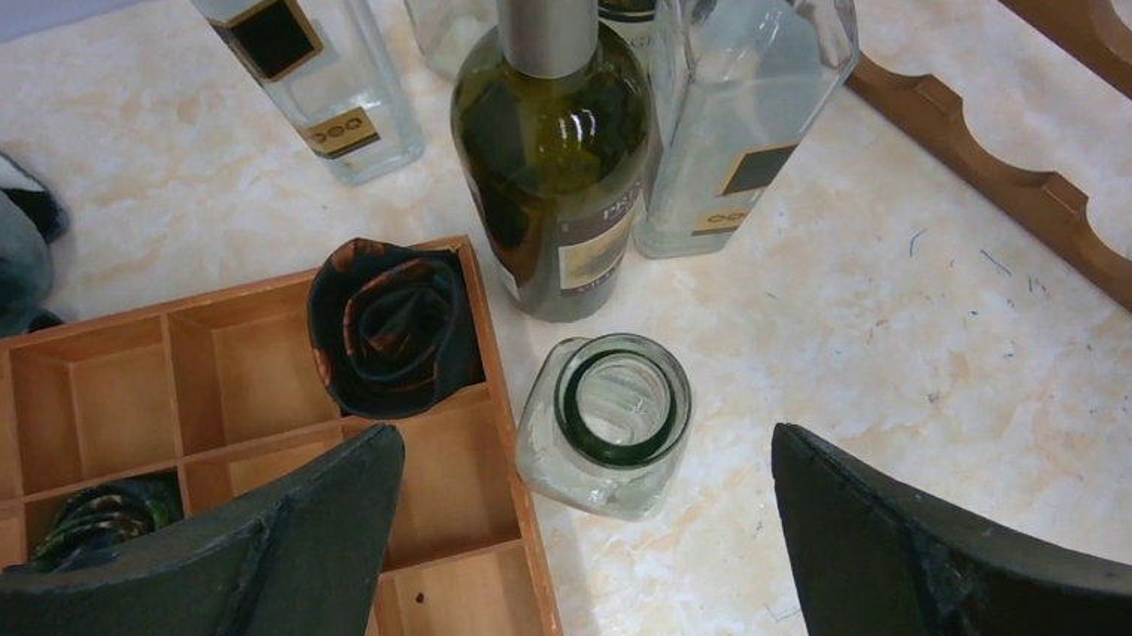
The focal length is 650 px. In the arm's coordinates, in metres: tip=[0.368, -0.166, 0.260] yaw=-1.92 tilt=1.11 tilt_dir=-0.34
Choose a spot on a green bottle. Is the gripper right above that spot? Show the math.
Green bottle: at (554, 166)
Where the gripper would land: (585, 441)
Gap right in the image ≈ -0.012 m
Gap up in the image ≈ 0.097 m
Image right, in the arm's axes = (cos(yaw), sin(yaw)) = (cos(-1.92), sin(-1.92)) = (-0.342, -0.940)
Image up, in the arm's axes = (-sin(yaw), cos(yaw)) = (0.940, -0.342)
Move = gap right × image right + gap up × image up = -0.012 × (-0.342, -0.940) + 0.097 × (0.940, -0.342) = (0.095, -0.022) m
Target = tip + move = (0.368, -0.166) + (0.095, -0.022) = (0.463, -0.188) m
Distance to move = √(0.095² + (-0.022)²) = 0.098 m
Lined up (within 0.02 m)? 0.098 ≥ 0.02, so no
